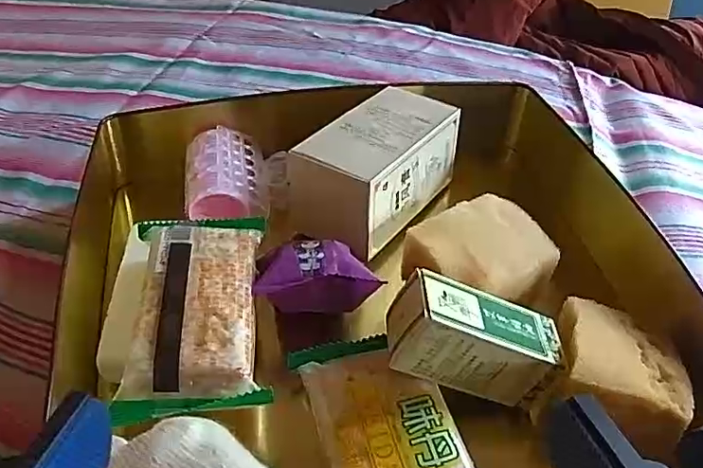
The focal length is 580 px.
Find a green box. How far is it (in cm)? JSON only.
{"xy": [470, 337], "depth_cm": 21.1}
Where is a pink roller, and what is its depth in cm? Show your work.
Location: (224, 160)
Edge pixels: (186, 172), (260, 172)
Span in pixels = 260 - 186 = 74 px
Actual span ~ 4.1 cm
Depth = focal length * actual span / span in pixels = 580 * 4.1 / 74 = 32.1 cm
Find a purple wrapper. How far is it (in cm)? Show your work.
Location: (318, 276)
Edge pixels: (258, 276), (379, 278)
Span in pixels = sqrt((379 - 258)**2 + (278 - 276)**2) = 121 px
Actual span ~ 5.3 cm
Depth = focal length * actual span / span in pixels = 580 * 5.3 / 121 = 25.4 cm
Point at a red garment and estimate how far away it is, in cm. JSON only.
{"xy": [634, 42], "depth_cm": 59.9}
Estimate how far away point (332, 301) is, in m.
0.260
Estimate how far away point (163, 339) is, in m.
0.216
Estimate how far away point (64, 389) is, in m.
0.196
